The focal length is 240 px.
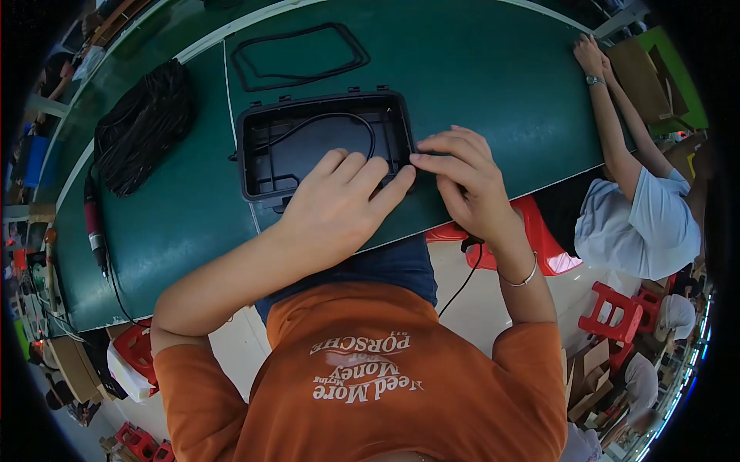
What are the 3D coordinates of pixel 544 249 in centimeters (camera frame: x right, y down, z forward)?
(56.5, 5.5, 56.7)

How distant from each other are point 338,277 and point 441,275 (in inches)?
29.53

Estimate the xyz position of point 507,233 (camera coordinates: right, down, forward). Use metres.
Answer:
(0.156, 0.002, 0.219)

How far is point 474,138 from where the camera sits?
0.213m

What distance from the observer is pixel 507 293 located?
0.287 metres

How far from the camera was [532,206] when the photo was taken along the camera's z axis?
0.589m

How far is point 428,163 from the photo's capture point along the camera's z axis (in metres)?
0.212

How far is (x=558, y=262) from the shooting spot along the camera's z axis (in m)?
0.581

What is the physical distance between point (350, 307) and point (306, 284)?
0.452ft

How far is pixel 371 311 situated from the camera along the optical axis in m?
0.320

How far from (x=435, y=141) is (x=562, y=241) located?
59.3 cm

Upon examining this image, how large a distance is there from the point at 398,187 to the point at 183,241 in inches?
11.95

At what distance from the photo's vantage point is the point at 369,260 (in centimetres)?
45.7

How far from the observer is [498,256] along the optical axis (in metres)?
0.250

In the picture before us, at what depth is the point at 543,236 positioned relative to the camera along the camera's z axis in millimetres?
562

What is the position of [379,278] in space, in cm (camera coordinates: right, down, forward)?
(3.4, 9.2, 46.1)
